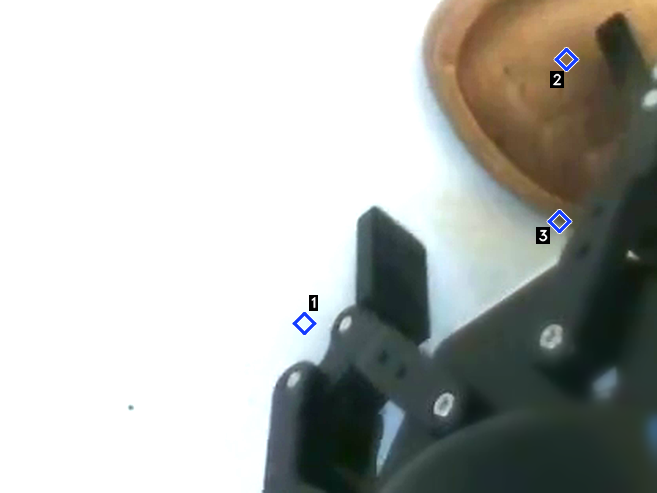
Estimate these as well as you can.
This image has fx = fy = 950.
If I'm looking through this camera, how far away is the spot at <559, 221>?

27.4 centimeters.

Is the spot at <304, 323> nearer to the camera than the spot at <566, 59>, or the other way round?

The spot at <566, 59>.

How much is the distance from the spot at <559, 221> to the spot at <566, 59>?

4.8 centimeters.

